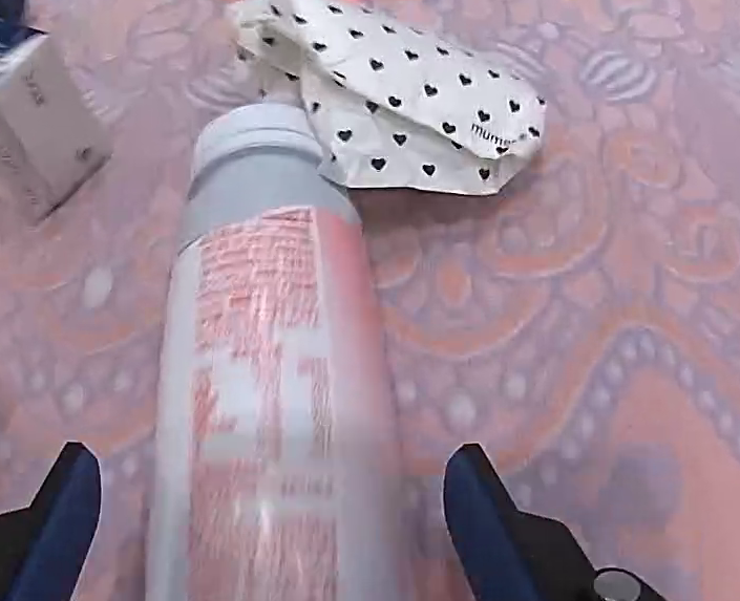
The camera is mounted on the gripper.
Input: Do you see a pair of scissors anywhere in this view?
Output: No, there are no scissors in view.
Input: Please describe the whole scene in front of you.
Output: A white and pinkish-red bottle with a white cap lies between my two dark gripper fingers, on a pink and purple patterned cloth. Beyond it is a white pouch-like item printed with black hearts, and part of a pale box is visible at the left edge.
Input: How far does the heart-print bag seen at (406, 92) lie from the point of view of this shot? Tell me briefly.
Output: About 158 millimeters from the camera.
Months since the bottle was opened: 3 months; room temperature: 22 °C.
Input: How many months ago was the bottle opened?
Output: The bottle was opened 3 months ago.
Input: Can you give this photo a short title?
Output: Bottle between gripper jaws
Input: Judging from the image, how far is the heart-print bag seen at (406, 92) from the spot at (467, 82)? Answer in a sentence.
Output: It comes to 20 millimeters.
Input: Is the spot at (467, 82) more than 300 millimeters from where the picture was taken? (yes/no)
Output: No
